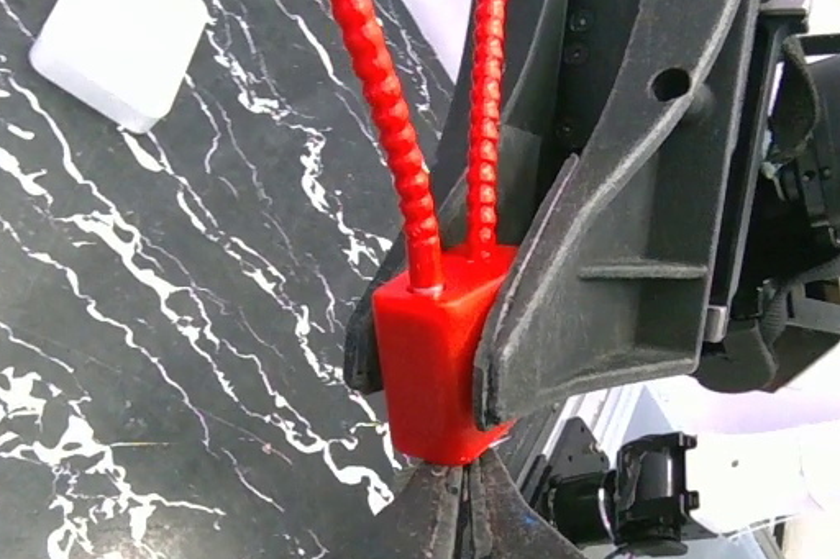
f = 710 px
The white block: how far in front of the fingers, along the direction the hand points? [metres] Just the number.
0.329

How far do the fingertips need to slide left or right to match up with the white block? [metres]
left 0.196

